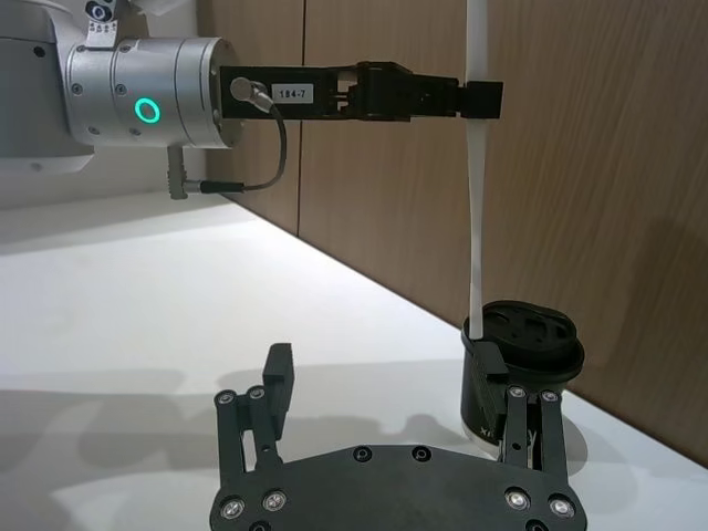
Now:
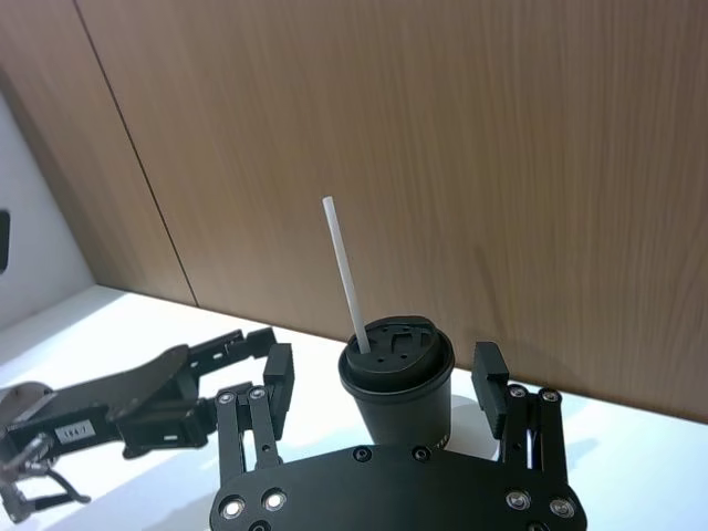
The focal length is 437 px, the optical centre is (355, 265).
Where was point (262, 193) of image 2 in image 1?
[422, 147]
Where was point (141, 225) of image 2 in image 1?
[277, 142]
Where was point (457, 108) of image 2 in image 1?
[687, 122]
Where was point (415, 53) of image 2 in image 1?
[667, 53]
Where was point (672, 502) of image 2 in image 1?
out of view
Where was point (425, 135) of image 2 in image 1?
[634, 140]
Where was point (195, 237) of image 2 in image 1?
[328, 169]
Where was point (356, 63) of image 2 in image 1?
[592, 47]
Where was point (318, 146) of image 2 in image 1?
[506, 118]
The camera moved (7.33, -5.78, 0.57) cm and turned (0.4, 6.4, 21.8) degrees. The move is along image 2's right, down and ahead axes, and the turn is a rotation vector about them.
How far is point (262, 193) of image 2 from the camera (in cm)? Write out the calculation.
In image 1: (422, 147)
Lens distortion: small
Without the rotation = (422, 147) rotated by (-0.4, -6.4, -21.8) degrees = (326, 144)
Parallax in x = 326 - 262 = 64 px
Pixels from centre = 326 - 355 = -29 px
Depth = (focal length * move right - pixels from centre * move ahead) / parallax = (437 * 7.33 - (-29) * 0.57) / 64 = (3203.21 - (-16.53)) / 64 = 3219.74 / 64 = 50.3 cm
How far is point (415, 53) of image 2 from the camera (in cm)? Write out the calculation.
In image 1: (667, 53)
Lens distortion: small
Without the rotation = (667, 53) rotated by (-0.4, -6.4, -21.8) degrees = (507, -17)
Parallax in x = 507 - 415 = 92 px
Pixels from centre = 507 - 355 = 152 px
Depth = (focal length * move right - pixels from centre * move ahead) / parallax = (437 * 7.33 - 152 * 0.57) / 92 = (3203.21 - 86.64) / 92 = 3116.57 / 92 = 33.9 cm
